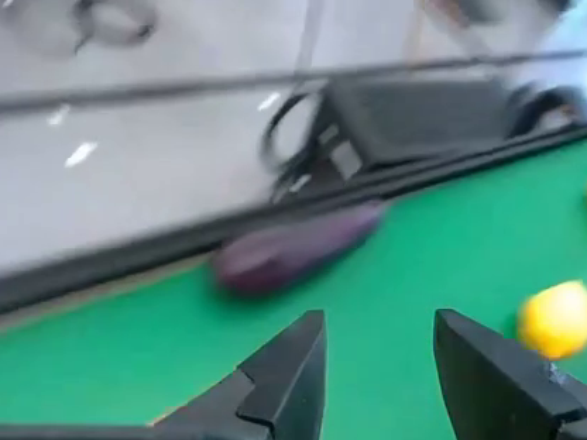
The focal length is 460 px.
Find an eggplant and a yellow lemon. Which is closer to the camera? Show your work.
Eggplant: at (282, 253), depth: about 30.1 cm
Yellow lemon: at (562, 312), depth: about 34.8 cm
Compare the depths: 30.1 < 34.8
Closer to the camera: eggplant
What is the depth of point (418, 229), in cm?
41.1
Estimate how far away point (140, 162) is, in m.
1.415
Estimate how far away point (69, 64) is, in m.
1.558
